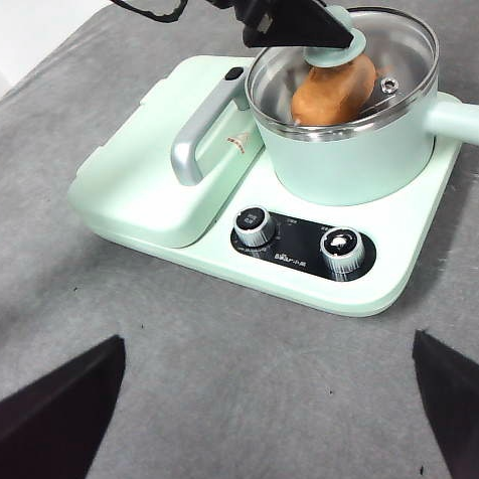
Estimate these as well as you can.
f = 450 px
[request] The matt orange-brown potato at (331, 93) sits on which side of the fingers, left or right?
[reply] I'd say right.
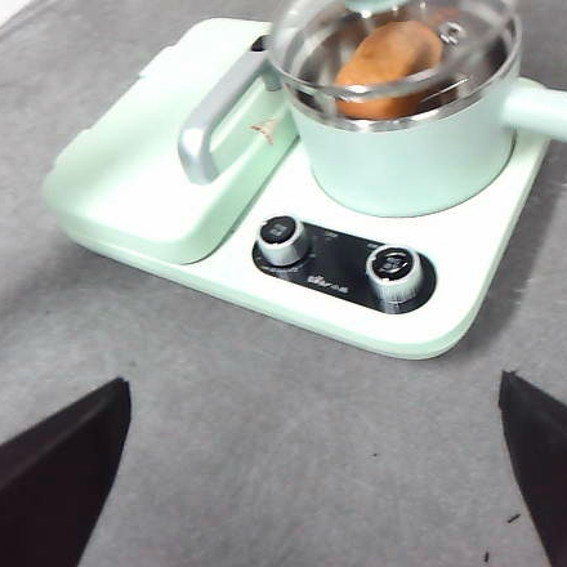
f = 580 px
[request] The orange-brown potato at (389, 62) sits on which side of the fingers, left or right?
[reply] I'd say right.
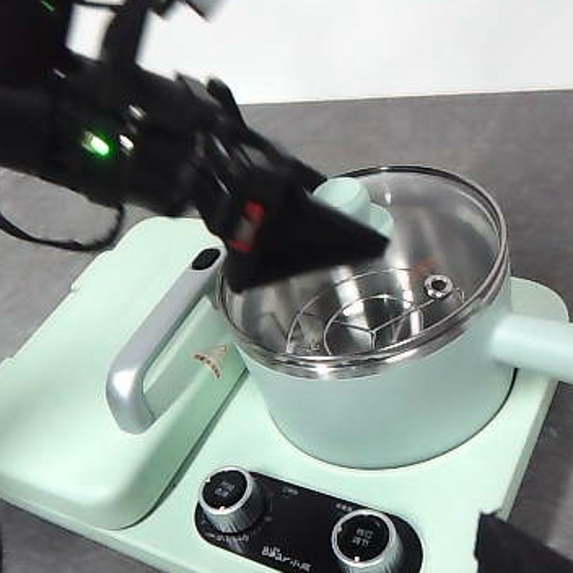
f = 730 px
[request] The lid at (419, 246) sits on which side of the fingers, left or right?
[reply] I'd say right.
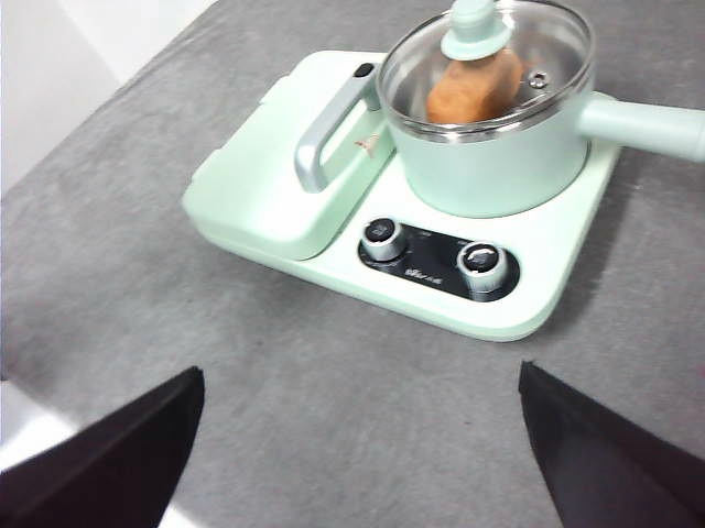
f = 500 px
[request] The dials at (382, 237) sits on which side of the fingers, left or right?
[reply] I'd say right.
